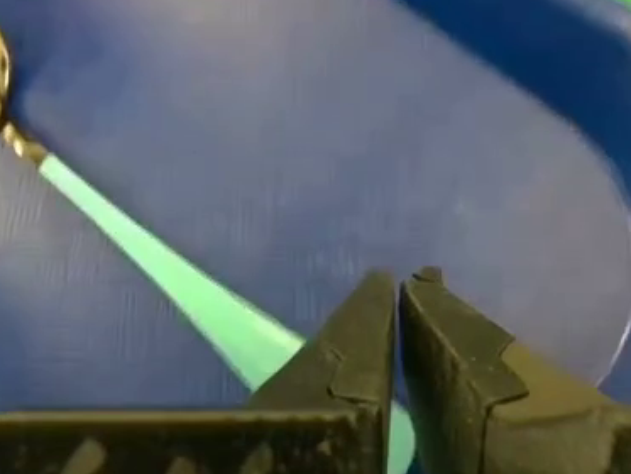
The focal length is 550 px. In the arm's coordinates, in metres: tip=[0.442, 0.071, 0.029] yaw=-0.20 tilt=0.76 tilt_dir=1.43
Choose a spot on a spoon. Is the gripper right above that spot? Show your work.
Spoon: pixel (53, 176)
Spot straight below the gripper: (394, 308)
Error right in the image ~ -0.089 m
Error up in the image ~ 0.037 m
Image right, in the arm's axes = (cos(yaw), sin(yaw)) = (cos(-0.20), sin(-0.20)) = (0.980, -0.199)
Image up, in the arm's axes = (-sin(yaw), cos(yaw)) = (0.199, 0.980)
Move = error right * image right + error up * image up = -0.089 * (0.980, -0.199) + 0.037 * (0.199, 0.980) = (-0.080, 0.054) m
New position = tip + move = (0.442, 0.071) + (-0.080, 0.054) = (0.362, 0.125) m
Distance to move = sqrt((-0.080)**2 + 0.054**2) = 0.097 m
Lined up (within 0.02 m)? 0.097 >= 0.02, so no
